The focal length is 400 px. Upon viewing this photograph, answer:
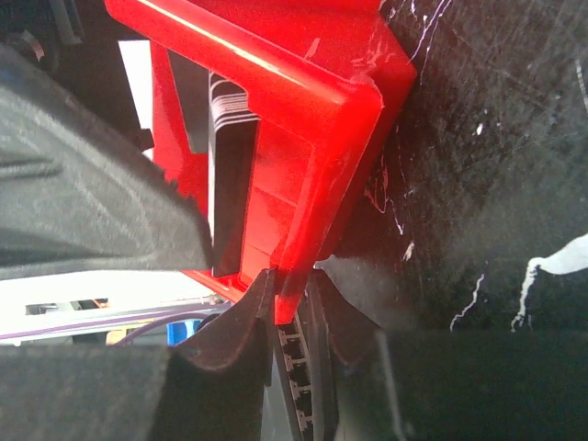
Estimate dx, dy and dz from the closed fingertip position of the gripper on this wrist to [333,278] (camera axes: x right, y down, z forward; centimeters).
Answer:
(1.9, 0.7, 3.6)

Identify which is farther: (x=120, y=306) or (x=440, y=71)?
(x=120, y=306)

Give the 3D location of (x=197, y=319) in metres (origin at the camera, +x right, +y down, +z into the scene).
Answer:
(-0.151, 0.155, 0.624)

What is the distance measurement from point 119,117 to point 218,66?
10.4cm

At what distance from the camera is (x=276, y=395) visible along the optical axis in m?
0.201

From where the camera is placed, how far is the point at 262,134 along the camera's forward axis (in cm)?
10.1

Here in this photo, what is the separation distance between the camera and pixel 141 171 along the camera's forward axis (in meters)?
0.077

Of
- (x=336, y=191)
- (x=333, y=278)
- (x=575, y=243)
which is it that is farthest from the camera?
(x=333, y=278)

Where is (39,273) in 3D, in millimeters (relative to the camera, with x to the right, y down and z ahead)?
(-59, 12, 91)

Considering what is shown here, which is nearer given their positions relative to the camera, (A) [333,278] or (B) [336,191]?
(B) [336,191]

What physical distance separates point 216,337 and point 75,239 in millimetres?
39

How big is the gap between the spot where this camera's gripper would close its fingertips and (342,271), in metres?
0.033

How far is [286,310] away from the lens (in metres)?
0.145

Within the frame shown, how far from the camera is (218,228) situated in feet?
0.428

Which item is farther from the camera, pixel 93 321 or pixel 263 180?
pixel 93 321

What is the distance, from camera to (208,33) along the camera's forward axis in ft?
0.281

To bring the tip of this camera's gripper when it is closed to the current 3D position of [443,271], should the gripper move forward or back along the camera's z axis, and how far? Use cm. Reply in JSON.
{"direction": "back", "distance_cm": 4.6}

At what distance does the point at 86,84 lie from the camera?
0.158m

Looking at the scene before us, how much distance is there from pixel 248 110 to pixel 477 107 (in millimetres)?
54

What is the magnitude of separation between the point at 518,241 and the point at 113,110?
162mm

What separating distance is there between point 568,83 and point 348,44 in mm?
55

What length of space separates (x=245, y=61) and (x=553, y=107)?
0.196 ft

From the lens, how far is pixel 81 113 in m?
0.080

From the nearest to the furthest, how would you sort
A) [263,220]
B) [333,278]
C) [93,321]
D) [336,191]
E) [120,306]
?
[336,191], [263,220], [333,278], [93,321], [120,306]

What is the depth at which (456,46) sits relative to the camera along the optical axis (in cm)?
9.4

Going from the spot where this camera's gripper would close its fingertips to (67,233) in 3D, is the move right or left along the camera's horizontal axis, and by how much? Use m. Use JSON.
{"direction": "left", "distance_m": 0.051}

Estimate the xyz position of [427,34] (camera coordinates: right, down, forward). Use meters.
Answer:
(0.035, -0.049, 0.104)
